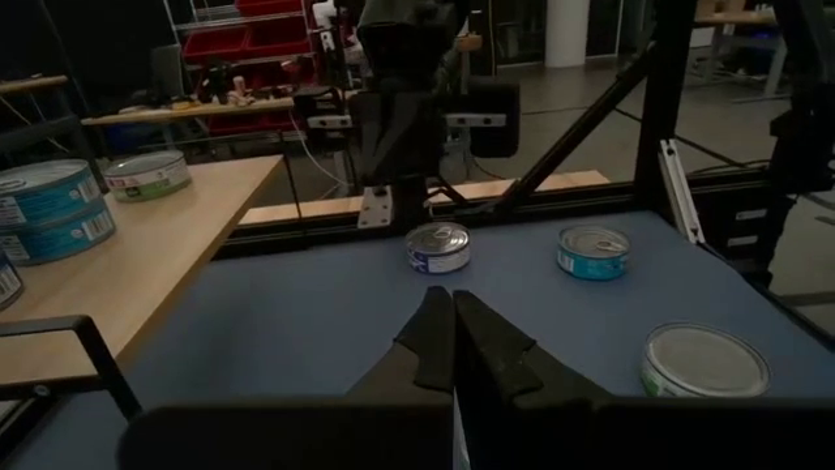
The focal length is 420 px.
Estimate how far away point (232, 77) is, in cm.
301.8
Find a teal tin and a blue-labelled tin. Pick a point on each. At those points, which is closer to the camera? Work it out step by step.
Teal tin: pixel (35, 246), depth ≈ 34.3 cm
Blue-labelled tin: pixel (592, 256), depth ≈ 48.7 cm
Comparison: 34.3 < 48.7
Closer: teal tin
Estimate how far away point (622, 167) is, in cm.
277.8
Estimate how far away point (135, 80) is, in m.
3.590
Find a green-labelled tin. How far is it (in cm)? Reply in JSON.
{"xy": [146, 176], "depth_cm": 46.1}
